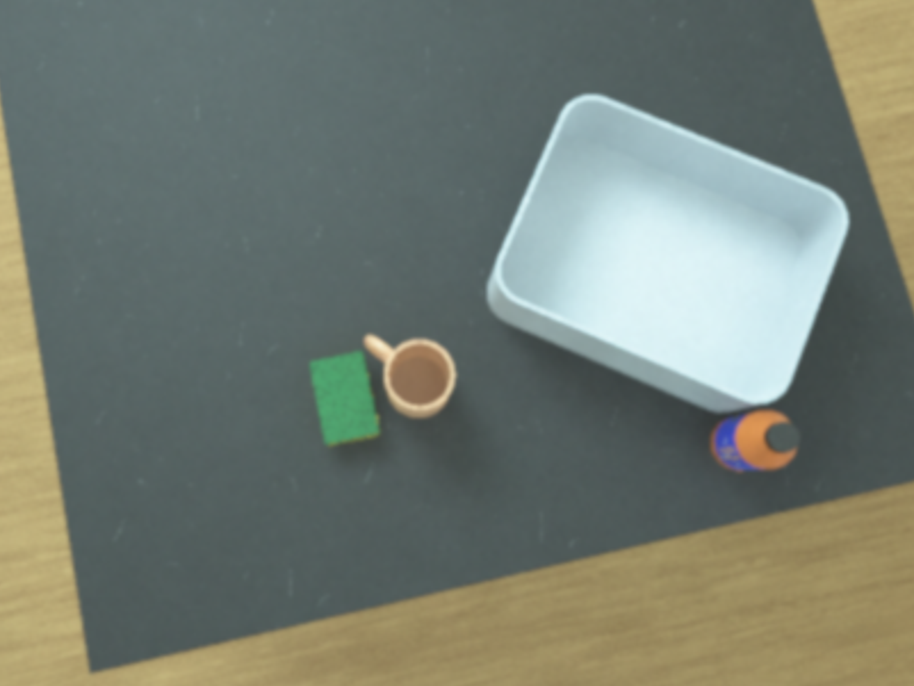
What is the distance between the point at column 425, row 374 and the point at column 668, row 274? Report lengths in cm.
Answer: 29.9 centimeters
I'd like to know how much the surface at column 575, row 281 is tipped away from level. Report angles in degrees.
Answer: 0 deg
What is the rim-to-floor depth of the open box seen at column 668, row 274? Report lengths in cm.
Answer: 11.3 centimeters
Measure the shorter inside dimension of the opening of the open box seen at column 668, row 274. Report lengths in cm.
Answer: 23.1 centimeters
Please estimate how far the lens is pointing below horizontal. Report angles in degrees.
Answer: 81 deg
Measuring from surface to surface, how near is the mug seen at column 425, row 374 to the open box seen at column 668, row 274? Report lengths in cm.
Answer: 8.4 centimeters
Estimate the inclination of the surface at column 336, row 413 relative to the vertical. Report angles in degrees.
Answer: 90 deg
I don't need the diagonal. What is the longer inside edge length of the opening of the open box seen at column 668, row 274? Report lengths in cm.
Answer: 30.6 centimeters
